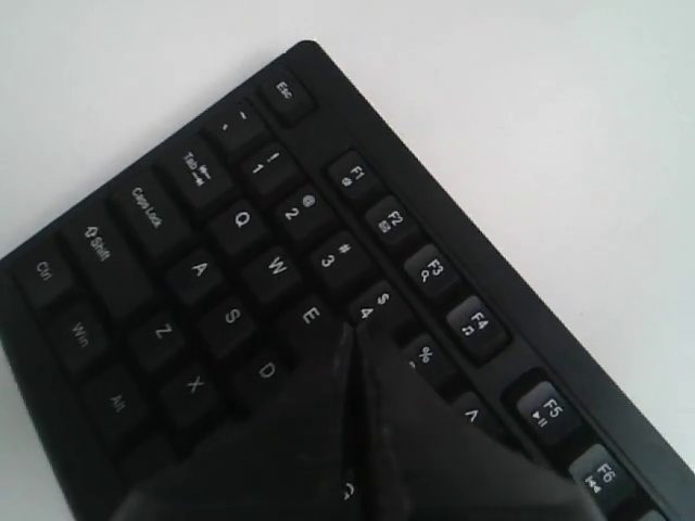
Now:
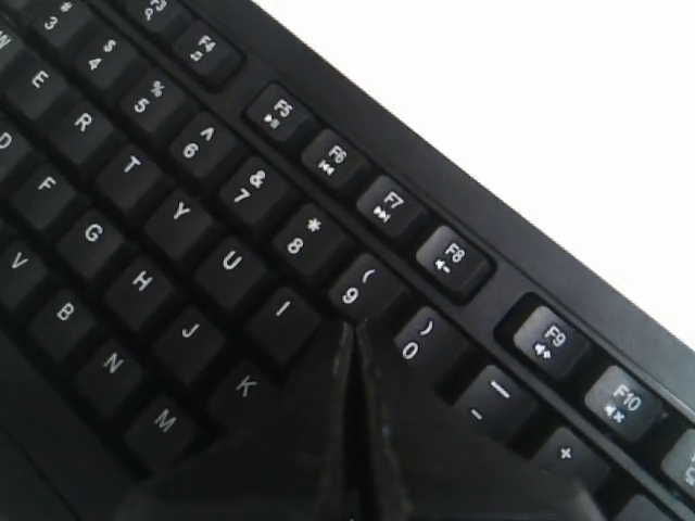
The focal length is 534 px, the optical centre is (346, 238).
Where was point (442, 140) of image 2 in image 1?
[680, 437]
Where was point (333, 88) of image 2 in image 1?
[602, 391]
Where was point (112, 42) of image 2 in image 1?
[386, 294]
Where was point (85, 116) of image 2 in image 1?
hidden
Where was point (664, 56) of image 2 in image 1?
out of view
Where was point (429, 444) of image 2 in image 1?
on the gripper
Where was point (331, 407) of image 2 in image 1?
on the gripper
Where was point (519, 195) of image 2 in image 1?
out of view
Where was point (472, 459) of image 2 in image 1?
on the gripper
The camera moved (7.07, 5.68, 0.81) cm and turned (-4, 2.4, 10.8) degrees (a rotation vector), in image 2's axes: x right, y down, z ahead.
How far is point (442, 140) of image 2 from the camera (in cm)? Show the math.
In image 1: (680, 437)
Lens distortion: small
Corrected for the turn = (680, 437) rotated by (4, -2.4, -10.8) degrees = (670, 331)
Shift in x = 670 - 442 = 228 px
Pixels from centre = 670 - 346 = 324 px
Depth = (focal length * move right - pixels from centre * move ahead) / shift = (534 * 7.07 - 324 * 0.81) / 228 = (3775.38 - 262.44) / 228 = 3512.94 / 228 = 15.4 cm
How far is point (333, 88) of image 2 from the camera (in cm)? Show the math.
In image 1: (602, 391)
Lens distortion: small
Corrected for the turn = (602, 391) rotated by (4, -2.4, -10.8) degrees = (591, 302)
Shift in x = 591 - 333 = 258 px
Pixels from centre = 591 - 346 = 245 px
Depth = (focal length * move right - pixels from centre * move ahead) / shift = (534 * 7.07 - 245 * 0.81) / 258 = (3775.38 - 198.45) / 258 = 3576.93 / 258 = 13.9 cm
